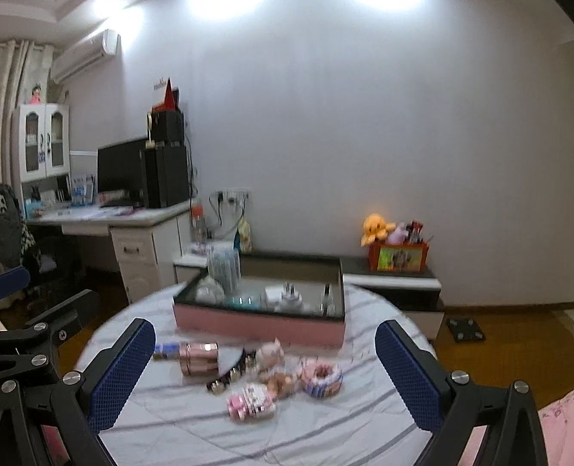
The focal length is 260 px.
**Question:** Which has the larger depth value, the rose-gold cylinder seen at column 200, row 356 or the white plug adapter seen at column 288, row 294?
**Answer:** white plug adapter

**Question:** Which has the larger depth value, the dark hair clip seen at column 232, row 371 or the round table seen at column 269, row 459?
**Answer:** dark hair clip

**Question:** Which has the larger depth value, the small bottle seen at column 327, row 297 or the spot at column 482, row 207?
**Answer:** spot at column 482, row 207

**Question:** Which has the larger depth value, the spot at column 282, row 301 or the spot at column 419, row 131?
**Answer:** spot at column 419, row 131

**Question:** Which has the larger depth value, the pink tray seen at column 259, row 322 or the spot at column 336, row 125?
**Answer:** spot at column 336, row 125

**Question:** Which has the larger depth value, the spot at column 288, row 359 or the spot at column 423, row 136?
**Answer:** spot at column 423, row 136

**Question:** Camera distance of the spot at column 360, row 284 (centimetres)? A rough figure will do. Just the number.
**Answer:** 122

**Question:** So how far is the rose-gold cylinder seen at column 200, row 356 from the spot at column 360, row 284 (centimetres)? A rough figure will do. Just the number.
**Answer:** 104

